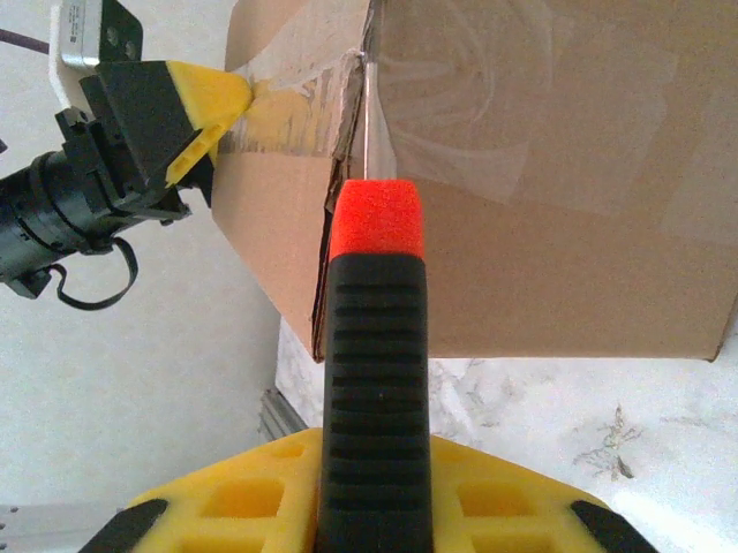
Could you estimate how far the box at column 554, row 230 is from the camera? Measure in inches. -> 4.8
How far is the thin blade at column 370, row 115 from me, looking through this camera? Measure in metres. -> 0.093
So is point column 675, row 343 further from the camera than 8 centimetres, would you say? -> yes
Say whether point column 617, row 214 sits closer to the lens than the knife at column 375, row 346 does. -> no
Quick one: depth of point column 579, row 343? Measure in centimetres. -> 14.0
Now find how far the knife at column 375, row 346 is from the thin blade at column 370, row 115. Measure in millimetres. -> 53
